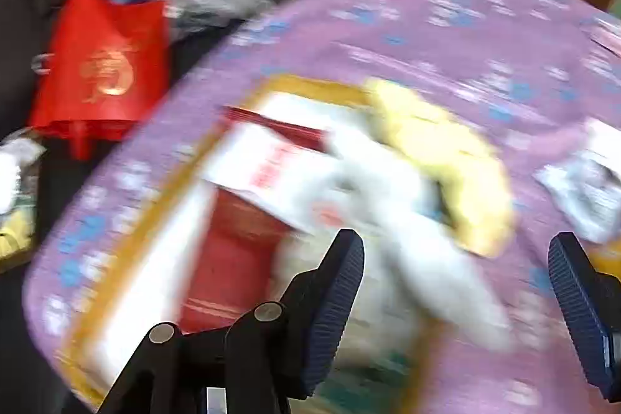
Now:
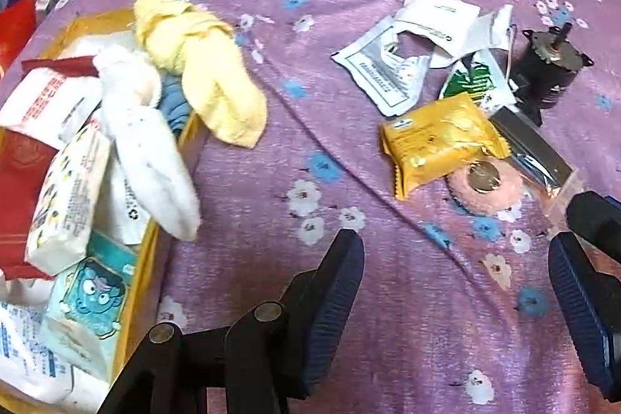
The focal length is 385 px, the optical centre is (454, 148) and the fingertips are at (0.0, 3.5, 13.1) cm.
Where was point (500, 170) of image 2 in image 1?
out of view
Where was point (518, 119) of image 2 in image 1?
out of view
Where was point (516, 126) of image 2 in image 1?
out of view
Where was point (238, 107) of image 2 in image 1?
[494, 225]
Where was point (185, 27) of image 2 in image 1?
[457, 142]
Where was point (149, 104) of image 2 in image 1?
[421, 213]
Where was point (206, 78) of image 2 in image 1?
[480, 199]
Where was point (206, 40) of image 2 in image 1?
[480, 162]
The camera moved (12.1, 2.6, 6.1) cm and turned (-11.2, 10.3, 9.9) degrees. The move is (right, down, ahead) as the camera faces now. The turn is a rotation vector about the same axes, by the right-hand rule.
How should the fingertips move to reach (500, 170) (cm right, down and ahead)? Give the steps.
In image 1: out of view, so can't triangulate
Estimated depth ≈ 27.5 cm
Right of the camera = (x - centre x) × depth / focal length = (500 - 454) × 27.5 / 385 = 3.3 cm
Down from the camera = (y - centre y) × depth / focal length = (170 - 148) × 27.5 / 385 = 1.6 cm
From the fingertips = (right, down, depth) - fingertips = (3.3, 1.6, 27.5) - (0.0, 3.5, 13.1) = (3.3, -1.9, 14.4) cm
If I closed now, would that point be between the fingertips? no
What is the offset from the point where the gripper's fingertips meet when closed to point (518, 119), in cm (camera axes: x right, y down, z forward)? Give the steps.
In image 1: out of view, so can't triangulate
Estimated depth ≈ 29.6 cm
Right of the camera = (x - centre x) × depth / focal length = (518 - 454) × 29.6 / 385 = 4.9 cm
Down from the camera = (y - centre y) × depth / focal length = (119 - 148) × 29.6 / 385 = -2.2 cm
From the fingertips = (right, down, depth) - fingertips = (4.9, -2.2, 29.6) - (0.0, 3.5, 13.1) = (4.9, -5.7, 16.5) cm
If I closed now, would that point be between the fingertips? no
